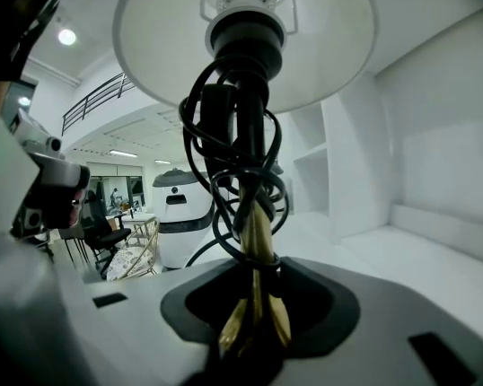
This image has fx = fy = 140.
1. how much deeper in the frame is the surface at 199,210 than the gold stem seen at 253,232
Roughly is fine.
around 1031 mm
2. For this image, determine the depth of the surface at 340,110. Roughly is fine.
around 241 mm
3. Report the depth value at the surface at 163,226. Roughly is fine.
around 1074 mm
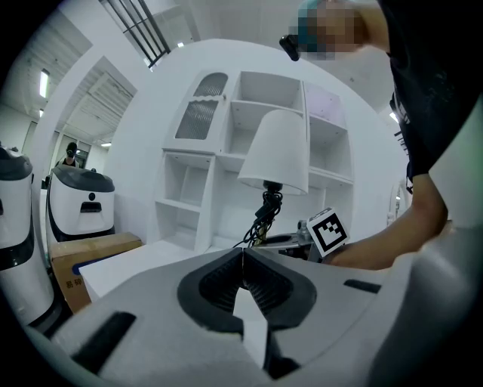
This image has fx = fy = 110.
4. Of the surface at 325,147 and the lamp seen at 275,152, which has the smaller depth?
the lamp seen at 275,152
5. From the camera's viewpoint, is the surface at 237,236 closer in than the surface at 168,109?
yes
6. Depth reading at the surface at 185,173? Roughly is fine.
around 704 mm
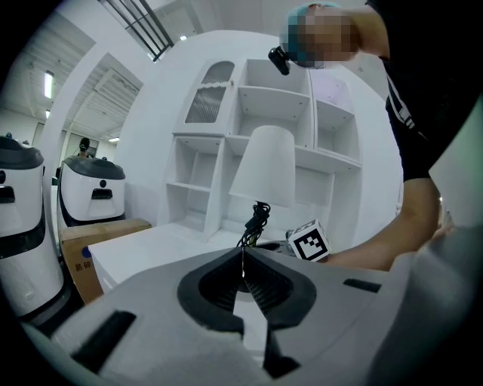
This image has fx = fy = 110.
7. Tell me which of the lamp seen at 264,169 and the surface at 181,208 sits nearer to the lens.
the lamp seen at 264,169
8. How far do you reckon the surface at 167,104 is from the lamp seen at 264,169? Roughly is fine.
around 1288 mm
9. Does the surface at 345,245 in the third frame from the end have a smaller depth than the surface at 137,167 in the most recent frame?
yes
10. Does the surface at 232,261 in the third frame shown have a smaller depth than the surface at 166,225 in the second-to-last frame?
yes
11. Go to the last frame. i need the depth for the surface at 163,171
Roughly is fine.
around 808 mm
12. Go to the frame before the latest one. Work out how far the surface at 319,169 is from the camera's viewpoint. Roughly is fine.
around 447 mm
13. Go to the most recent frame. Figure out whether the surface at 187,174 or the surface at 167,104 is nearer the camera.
the surface at 187,174
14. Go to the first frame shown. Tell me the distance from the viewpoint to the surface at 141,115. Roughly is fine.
around 2293 mm
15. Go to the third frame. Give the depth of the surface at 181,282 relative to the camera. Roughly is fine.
around 46 mm
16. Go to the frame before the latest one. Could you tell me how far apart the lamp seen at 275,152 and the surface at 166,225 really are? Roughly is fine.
around 697 mm
